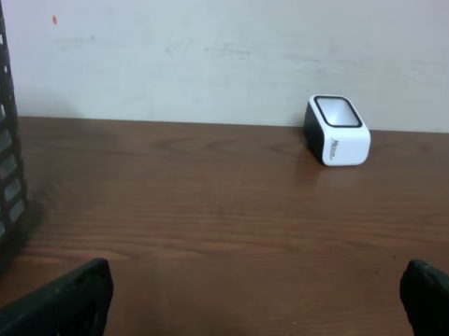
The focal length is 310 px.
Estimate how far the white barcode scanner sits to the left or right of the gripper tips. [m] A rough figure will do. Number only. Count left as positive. -0.12
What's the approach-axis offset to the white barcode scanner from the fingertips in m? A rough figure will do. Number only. 0.38
